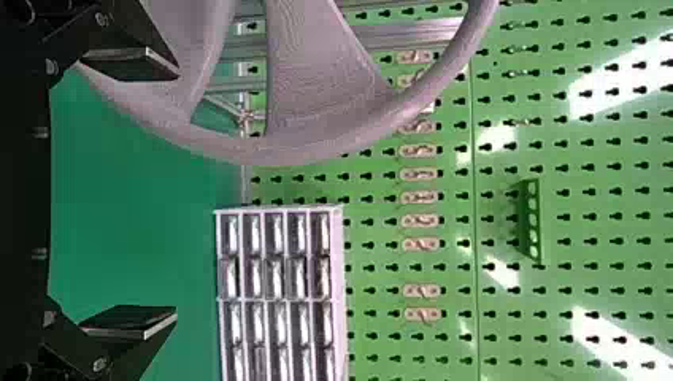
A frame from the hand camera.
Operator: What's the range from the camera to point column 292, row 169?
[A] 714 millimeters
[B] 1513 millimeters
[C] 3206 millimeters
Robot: A
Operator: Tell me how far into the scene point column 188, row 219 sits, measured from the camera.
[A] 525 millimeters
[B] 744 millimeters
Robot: A
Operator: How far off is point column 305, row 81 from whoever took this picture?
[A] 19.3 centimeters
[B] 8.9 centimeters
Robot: A
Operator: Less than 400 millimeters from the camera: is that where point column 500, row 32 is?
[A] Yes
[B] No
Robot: B
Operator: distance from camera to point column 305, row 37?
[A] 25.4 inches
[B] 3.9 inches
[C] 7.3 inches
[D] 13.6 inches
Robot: C
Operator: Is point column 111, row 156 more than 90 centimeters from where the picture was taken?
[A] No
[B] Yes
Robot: A
